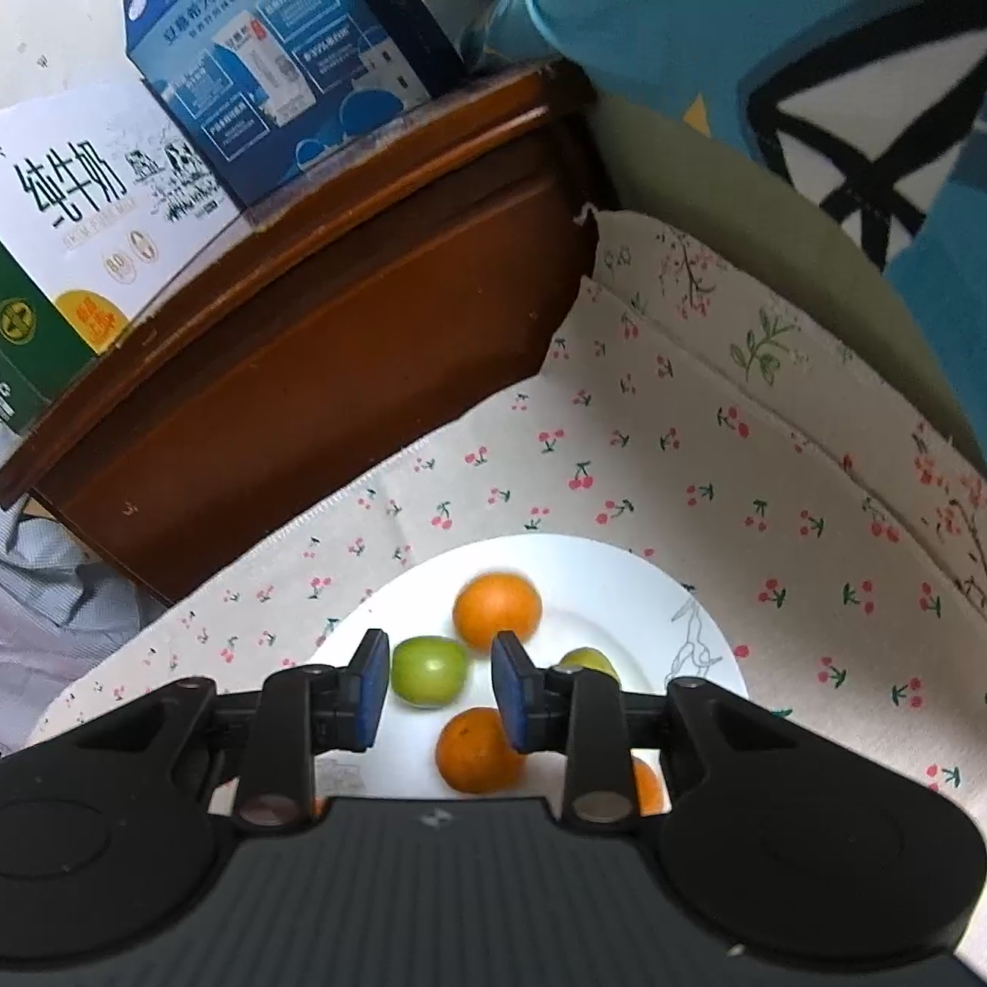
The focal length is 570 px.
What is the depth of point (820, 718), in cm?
14.5
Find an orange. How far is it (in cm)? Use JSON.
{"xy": [499, 601], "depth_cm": 21.5}
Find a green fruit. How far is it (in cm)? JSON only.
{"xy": [427, 666], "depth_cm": 21.2}
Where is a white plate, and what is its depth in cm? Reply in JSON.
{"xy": [604, 597], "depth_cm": 20.8}
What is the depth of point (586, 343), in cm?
29.8
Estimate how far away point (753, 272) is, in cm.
17.2
